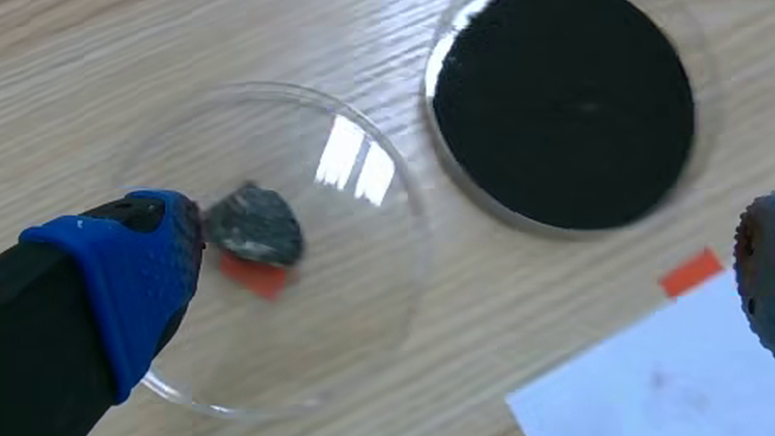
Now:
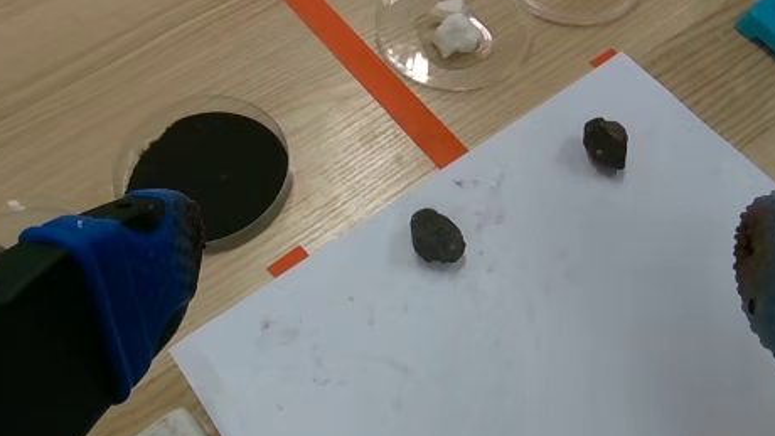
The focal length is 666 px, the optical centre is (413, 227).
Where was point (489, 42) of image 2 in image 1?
out of view
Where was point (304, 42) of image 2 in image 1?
out of view
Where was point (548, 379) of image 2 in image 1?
out of view
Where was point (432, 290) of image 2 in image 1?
out of view
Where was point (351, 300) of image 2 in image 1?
out of view
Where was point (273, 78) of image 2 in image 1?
out of view
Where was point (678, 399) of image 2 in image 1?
out of view
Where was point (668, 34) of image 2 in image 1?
out of view
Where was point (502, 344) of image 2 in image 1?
out of view
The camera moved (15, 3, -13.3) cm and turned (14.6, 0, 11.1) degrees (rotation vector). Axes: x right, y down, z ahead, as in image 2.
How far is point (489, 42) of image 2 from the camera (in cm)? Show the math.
Match in image 1: out of view, so can't triangulate
Estimated depth ≈ 39.2 cm
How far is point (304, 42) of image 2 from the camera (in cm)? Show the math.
Match in image 1: out of view, so can't triangulate
Estimated depth ≈ 39.0 cm
